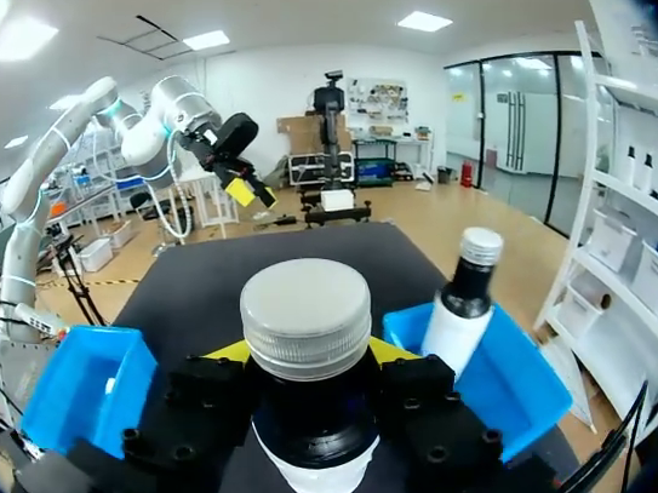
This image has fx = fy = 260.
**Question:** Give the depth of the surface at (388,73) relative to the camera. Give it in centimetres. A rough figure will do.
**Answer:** Maybe 362 cm.

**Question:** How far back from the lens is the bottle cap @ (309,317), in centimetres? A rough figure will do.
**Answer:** About 7 cm from the camera.

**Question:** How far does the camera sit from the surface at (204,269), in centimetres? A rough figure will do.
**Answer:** The depth is 55 cm.

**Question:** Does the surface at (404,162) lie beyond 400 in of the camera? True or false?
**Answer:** false

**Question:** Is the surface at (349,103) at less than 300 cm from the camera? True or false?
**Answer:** false

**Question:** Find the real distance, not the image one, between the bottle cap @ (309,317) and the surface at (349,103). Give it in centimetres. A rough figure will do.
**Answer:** Around 447 cm, point to point.

